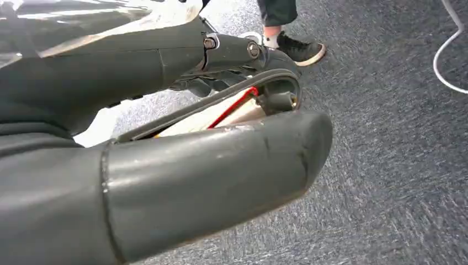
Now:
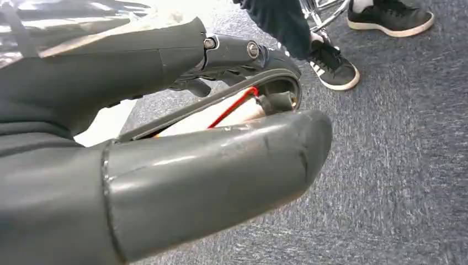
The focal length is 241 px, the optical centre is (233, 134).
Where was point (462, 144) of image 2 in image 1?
[373, 131]
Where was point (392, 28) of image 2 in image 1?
[298, 60]
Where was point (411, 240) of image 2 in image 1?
[366, 220]
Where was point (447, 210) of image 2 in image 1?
[381, 185]
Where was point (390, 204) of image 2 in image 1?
[341, 196]
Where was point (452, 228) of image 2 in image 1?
[389, 198]
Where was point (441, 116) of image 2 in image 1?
[353, 115]
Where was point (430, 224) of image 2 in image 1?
[373, 201]
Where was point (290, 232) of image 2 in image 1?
[270, 254]
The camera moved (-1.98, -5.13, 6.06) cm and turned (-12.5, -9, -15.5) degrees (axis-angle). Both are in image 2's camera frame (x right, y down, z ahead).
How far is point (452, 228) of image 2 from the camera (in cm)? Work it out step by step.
Match in image 1: (389, 198)
Lens distortion: small
Corrected for the turn = (389, 198) rotated by (12.5, 9, 15.5) degrees = (420, 195)
Shift in y = 195 - 228 = -33 px
Pixels from centre = 195 - 134 = 61 px
Depth = (focal length * move down - pixels from centre * move ahead) / shift = (241 * (-5.13) - 61 * 6.06) / (-33) = (-1236.33 - 369.66) / (-33) = -1605.99 / (-33) = 48.7 cm
